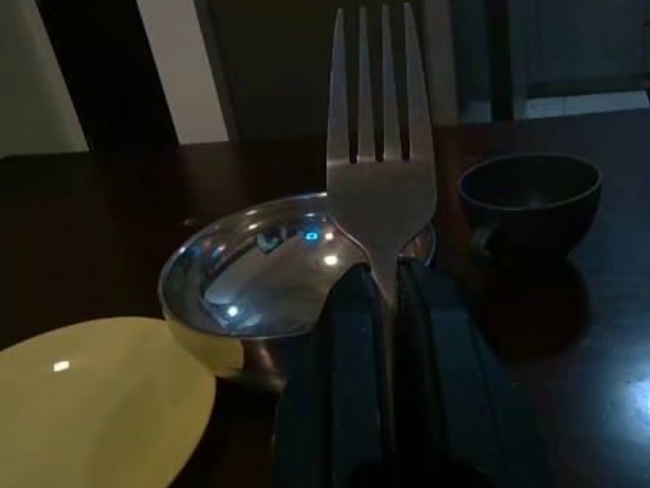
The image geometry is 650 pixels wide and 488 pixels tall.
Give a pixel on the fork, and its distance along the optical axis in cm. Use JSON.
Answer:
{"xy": [381, 193], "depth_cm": 11.8}

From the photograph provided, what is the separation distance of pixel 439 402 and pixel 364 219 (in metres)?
0.049

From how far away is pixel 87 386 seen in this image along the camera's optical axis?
371mm

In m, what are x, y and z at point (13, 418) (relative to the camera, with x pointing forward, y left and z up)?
(0.357, 0.190, -0.106)

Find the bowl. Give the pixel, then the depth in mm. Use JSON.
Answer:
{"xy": [271, 275], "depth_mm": 375}

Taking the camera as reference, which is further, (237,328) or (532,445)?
(237,328)

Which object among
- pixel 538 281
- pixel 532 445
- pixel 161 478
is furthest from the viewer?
pixel 538 281

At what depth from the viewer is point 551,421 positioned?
282 millimetres

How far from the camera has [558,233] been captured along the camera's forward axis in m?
0.378

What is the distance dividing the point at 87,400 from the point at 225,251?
4.85 inches

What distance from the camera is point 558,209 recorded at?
363mm

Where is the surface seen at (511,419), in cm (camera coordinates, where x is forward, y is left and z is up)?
(7.1, -2.2, -2.1)

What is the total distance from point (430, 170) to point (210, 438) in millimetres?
239

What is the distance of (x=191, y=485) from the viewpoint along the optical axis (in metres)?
0.286

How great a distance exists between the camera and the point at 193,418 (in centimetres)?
30.8

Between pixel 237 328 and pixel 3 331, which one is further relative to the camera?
pixel 3 331

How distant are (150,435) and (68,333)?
0.141m

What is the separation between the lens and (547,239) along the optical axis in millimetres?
380

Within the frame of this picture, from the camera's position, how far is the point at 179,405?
1.064 feet
